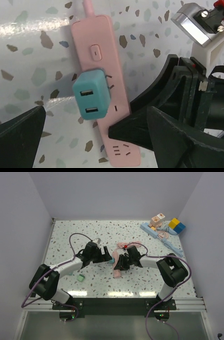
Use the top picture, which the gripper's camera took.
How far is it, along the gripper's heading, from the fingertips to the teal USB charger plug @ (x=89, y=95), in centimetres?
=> Along the gripper's pointing direction, the teal USB charger plug @ (x=89, y=95) lies ahead of the fingertips by 1.7cm.
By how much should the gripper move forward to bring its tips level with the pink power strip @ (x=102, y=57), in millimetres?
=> The pink power strip @ (x=102, y=57) lies ahead of the gripper tips, along the gripper axis, by 66mm.
